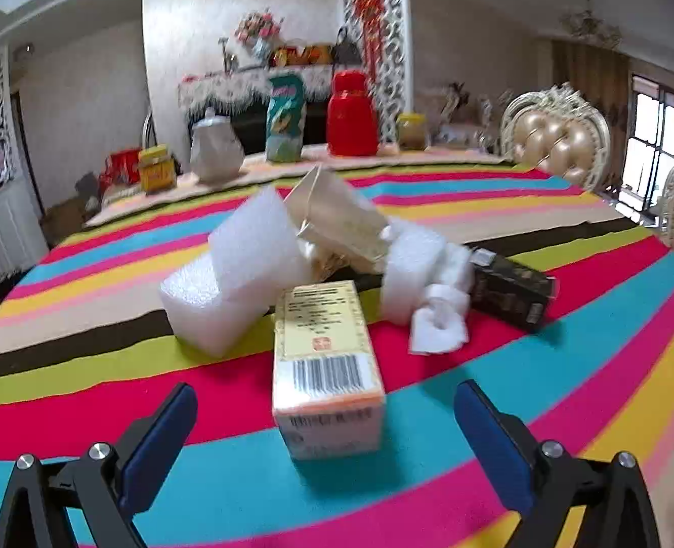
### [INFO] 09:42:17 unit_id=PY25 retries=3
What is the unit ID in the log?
The unit ID is PY25.

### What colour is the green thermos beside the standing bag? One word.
Red

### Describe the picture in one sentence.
A gripper reaches over a table with a colourful striped cloth, holding small boxes, white foam pieces and crumpled white material, with a teapot, a bag and a red flask further back.

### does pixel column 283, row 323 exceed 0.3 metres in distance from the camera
no

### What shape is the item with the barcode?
It is a rectangular box.

